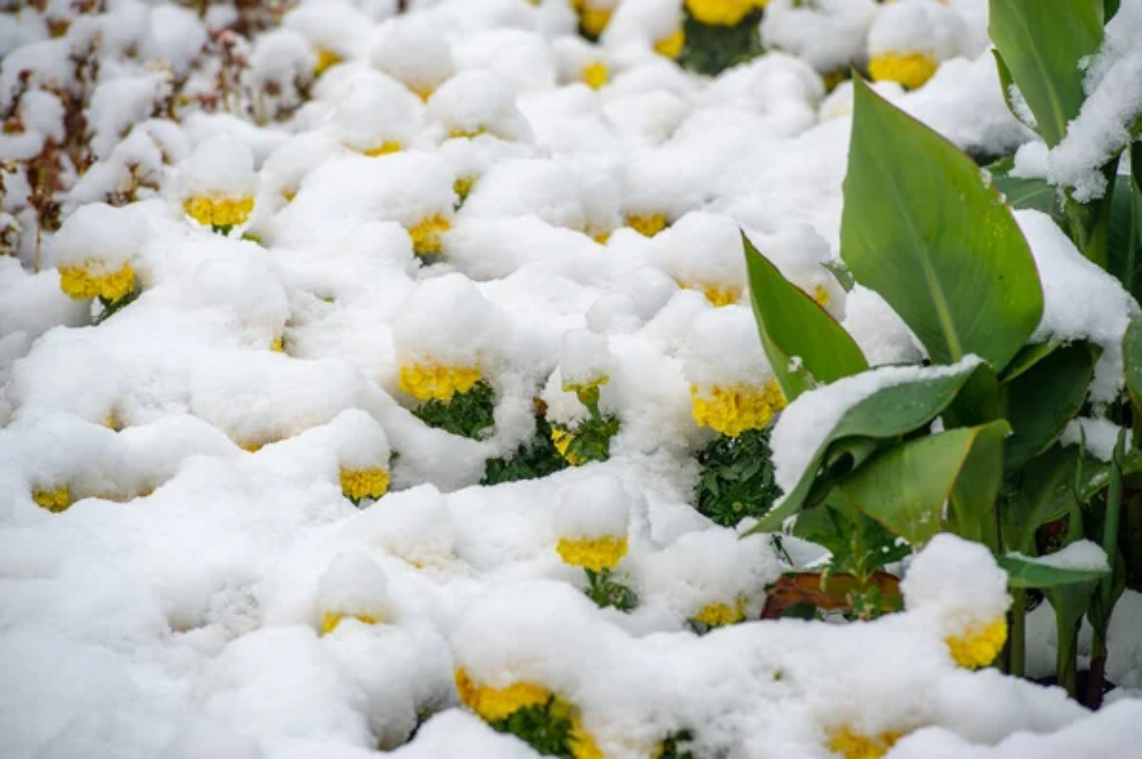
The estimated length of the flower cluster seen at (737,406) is 0.07 m.
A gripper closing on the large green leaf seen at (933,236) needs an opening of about 0.11 m.
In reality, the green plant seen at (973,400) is 0.28 m wide.
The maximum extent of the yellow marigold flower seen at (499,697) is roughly 0.06 m.
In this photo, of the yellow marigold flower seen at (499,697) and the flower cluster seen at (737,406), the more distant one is the flower cluster.
